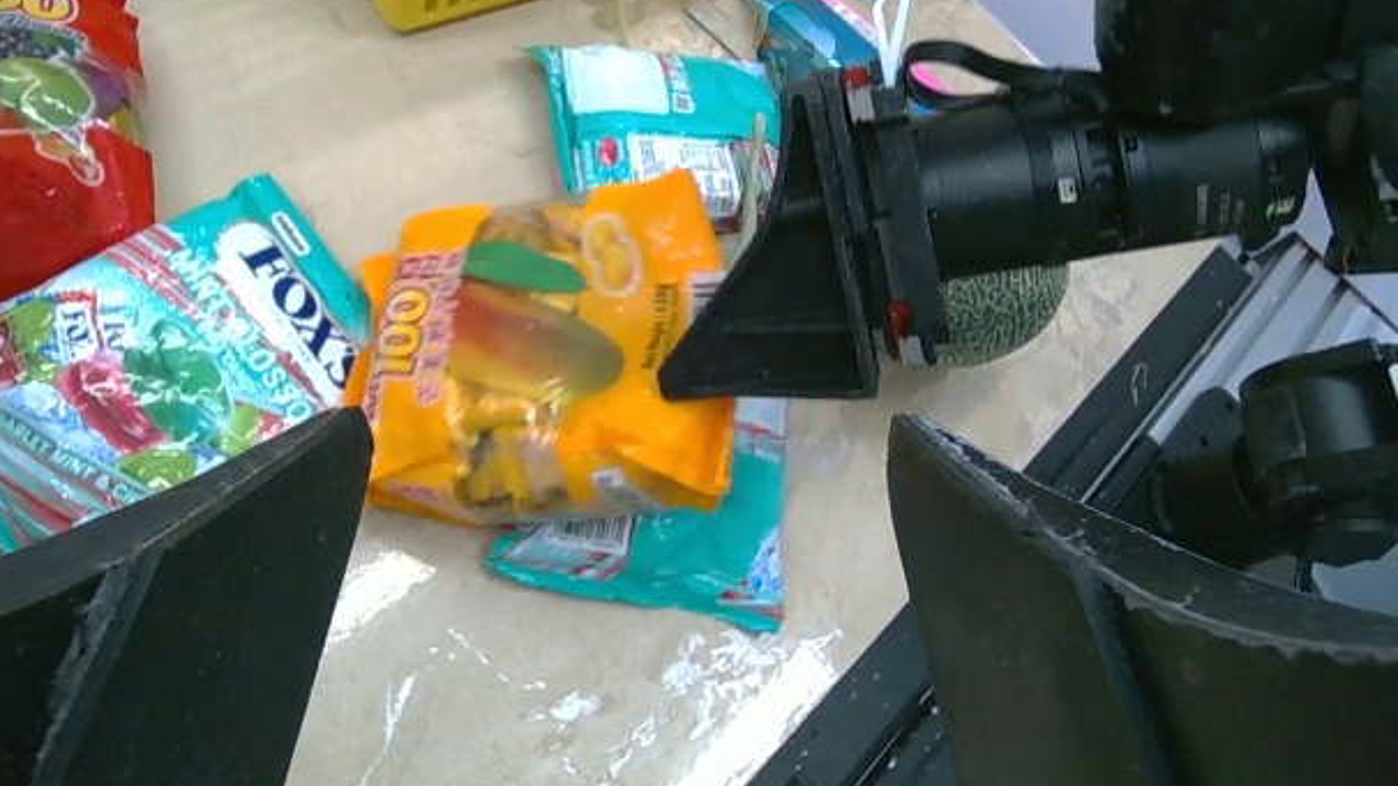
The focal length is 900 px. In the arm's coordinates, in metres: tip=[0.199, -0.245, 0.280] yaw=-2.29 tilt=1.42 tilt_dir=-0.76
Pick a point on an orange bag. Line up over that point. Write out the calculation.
Orange bag: at (504, 383)
Where the gripper would land: (468, 688)
Offset right in the picture ≈ -0.005 m (as if seen from straight overhead; perspective puts the point's pixel right of the landing spot)
Offset up in the picture ≈ 0.097 m
Picture right, in the arm's axes = (cos(yaw), sin(yaw)) = (cos(-2.29), sin(-2.29)) = (-0.659, -0.752)
Picture up, in the arm's axes = (-sin(yaw), cos(yaw)) = (0.752, -0.659)
Move = offset right × picture right + offset up × picture up = -0.005 × (-0.659, -0.752) + 0.097 × (0.752, -0.659) = (0.076, -0.060) m
Target = tip + move = (0.199, -0.245) + (0.076, -0.060) = (0.275, -0.305) m
Length of the move = √(0.076² + (-0.060)²) = 0.097 m
Lined up already (within 0.02 m)? 0.097 ≥ 0.02, so no
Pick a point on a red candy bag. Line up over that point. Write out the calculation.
Red candy bag: at (38, 164)
Where the gripper would land: (468, 688)
Offset right in the picture ≈ -0.194 m
Offset up in the picture ≈ 0.169 m
Picture right, in the arm's axes = (cos(yaw), sin(yaw)) = (cos(-2.29), sin(-2.29)) = (-0.659, -0.752)
Picture up, in the arm's axes = (-sin(yaw), cos(yaw)) = (0.752, -0.659)
Move = offset right × picture right + offset up × picture up = -0.194 × (-0.659, -0.752) + 0.169 × (0.752, -0.659) = (0.255, 0.035) m
Target = tip + move = (0.199, -0.245) + (0.255, 0.035) = (0.454, -0.210) m
Length of the move = √(0.255² + 0.035²) = 0.257 m
Lined up already (within 0.02 m)? 0.257 ≥ 0.02, so no
